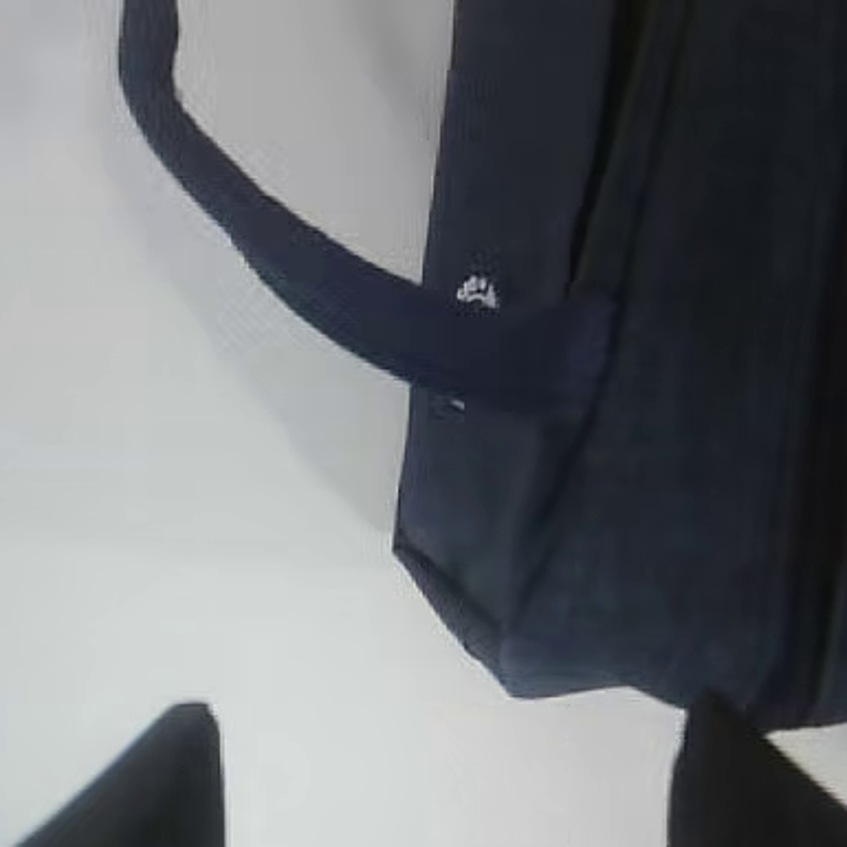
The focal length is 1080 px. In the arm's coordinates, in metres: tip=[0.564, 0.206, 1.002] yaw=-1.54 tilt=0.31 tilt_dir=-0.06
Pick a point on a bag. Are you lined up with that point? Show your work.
Bag: at (760, 375)
Going straight down, the gripper lands at: (417, 539)
Gap right in the picture ≈ 0.055 m
Gap up in the picture ≈ 0.048 m
Picture right, in the arm's axes = (cos(yaw), sin(yaw)) = (cos(-1.54), sin(-1.54)) = (0.031, -1.000)
Picture up, in the arm's axes = (-sin(yaw), cos(yaw)) = (1.000, 0.031)
Move = gap right × picture right + gap up × picture up = 0.055 × (0.031, -1.000) + 0.048 × (1.000, 0.031) = (0.050, -0.054) m
New position = tip + move = (0.564, 0.206) + (0.050, -0.054) = (0.614, 0.152) m
Length of the move = √(0.050² + (-0.054)²) = 0.074 m
Lined up (within 0.02 m)? 0.074 ≥ 0.02, so no
